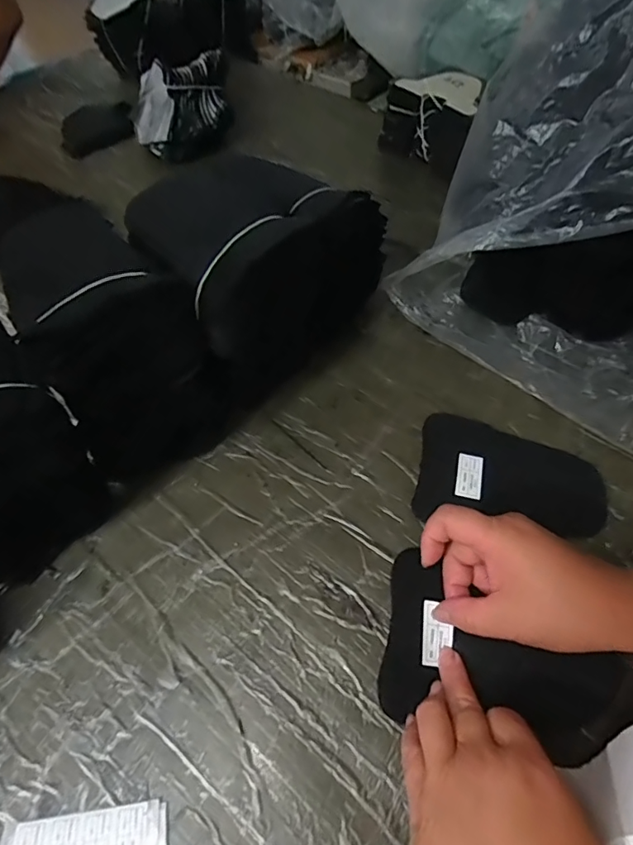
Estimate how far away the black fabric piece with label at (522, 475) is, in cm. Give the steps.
Edge pixels: (419, 468), (607, 490)
Real size ≈ 16.5 cm
Size in pixels = sqrt((607 - 419)^2 + (490 - 468)^2) = 189 px
Focal length ≈ 490 px
Distance = focal length * real size / size in pixels = 490 * 16.5 / 189 = 42.8 cm
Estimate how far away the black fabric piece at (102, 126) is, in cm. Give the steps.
Edge pixels: (61, 139), (131, 111)
Real size ≈ 11.8 cm
Size in pixels = sqrt((131 - 61)^2 + (139 - 111)^2) = 75 px
Distance = focal length * real size / size in pixels = 490 * 11.8 / 75 = 77.1 cm
